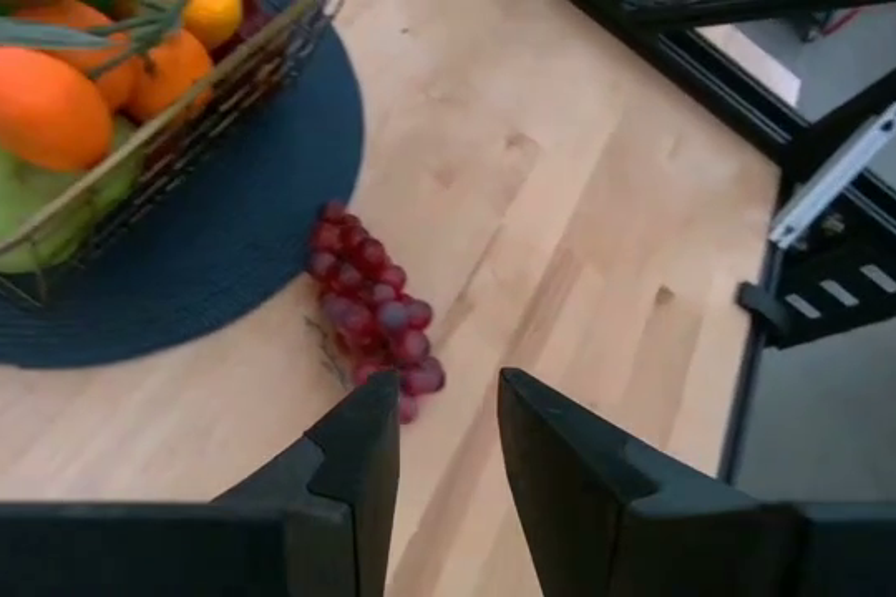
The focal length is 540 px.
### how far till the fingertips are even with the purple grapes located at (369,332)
about 16.6 centimetres

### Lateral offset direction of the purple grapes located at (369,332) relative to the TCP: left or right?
left

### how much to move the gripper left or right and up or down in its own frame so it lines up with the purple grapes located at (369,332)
left 2.6 centimetres; down 5.6 centimetres

